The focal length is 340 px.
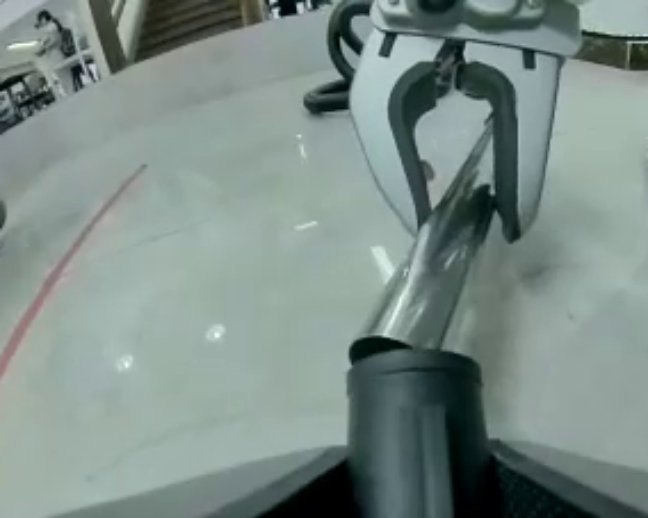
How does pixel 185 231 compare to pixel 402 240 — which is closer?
pixel 402 240

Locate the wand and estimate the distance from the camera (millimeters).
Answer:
[446, 268], 135 millimeters

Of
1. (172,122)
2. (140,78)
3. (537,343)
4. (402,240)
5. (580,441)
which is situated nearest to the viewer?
(580,441)

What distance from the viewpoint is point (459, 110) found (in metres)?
0.593

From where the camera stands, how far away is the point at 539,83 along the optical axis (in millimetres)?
137

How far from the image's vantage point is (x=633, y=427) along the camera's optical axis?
0.365ft

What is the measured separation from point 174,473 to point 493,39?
28.1 centimetres

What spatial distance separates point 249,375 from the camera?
0.217 m

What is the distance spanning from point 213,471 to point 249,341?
3.63 inches

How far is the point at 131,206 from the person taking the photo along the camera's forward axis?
585mm

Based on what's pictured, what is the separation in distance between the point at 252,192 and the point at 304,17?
4.988 feet

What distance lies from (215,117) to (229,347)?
108.9cm

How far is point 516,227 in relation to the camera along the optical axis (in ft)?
0.513

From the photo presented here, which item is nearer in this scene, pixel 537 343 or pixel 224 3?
pixel 537 343

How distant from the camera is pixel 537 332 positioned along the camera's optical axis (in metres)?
0.176

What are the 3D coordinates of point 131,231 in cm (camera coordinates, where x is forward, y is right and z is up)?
(48.6, -27.6, 4.0)

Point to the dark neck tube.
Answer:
(414, 455)

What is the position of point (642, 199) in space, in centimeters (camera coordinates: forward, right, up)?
(24.7, 30.9, 6.6)

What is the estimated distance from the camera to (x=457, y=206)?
0.161 meters
